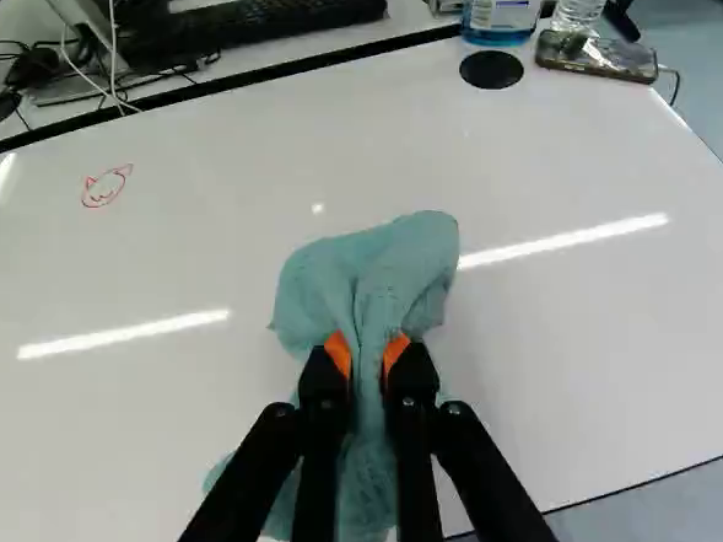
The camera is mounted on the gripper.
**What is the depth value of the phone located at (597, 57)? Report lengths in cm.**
Approximately 41.0 centimeters.

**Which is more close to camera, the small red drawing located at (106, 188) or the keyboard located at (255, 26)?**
The small red drawing.

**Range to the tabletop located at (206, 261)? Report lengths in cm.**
Approximately 33.6 centimeters.

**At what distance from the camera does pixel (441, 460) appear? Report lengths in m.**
Approximately 0.119 meters.

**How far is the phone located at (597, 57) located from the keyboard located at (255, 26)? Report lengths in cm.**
Approximately 52.0 centimeters.

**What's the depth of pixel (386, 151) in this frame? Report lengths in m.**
Approximately 0.385 meters.

